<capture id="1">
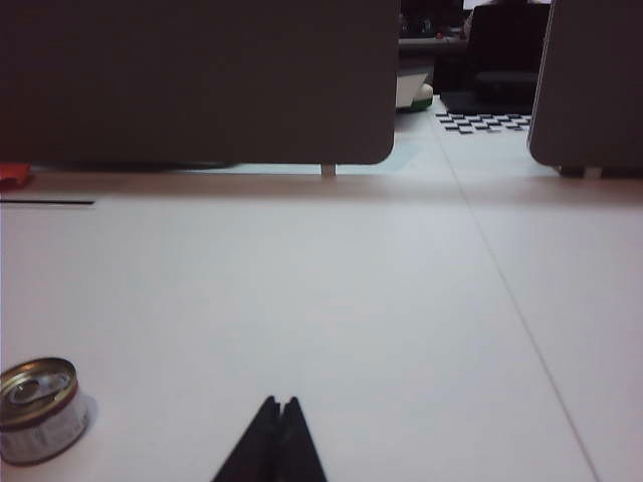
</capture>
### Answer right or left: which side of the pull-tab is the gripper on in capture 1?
right

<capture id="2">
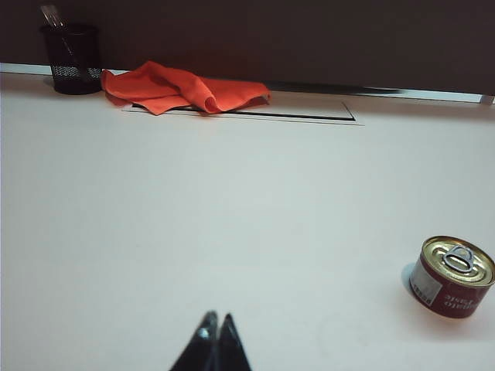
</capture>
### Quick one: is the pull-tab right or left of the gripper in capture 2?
right

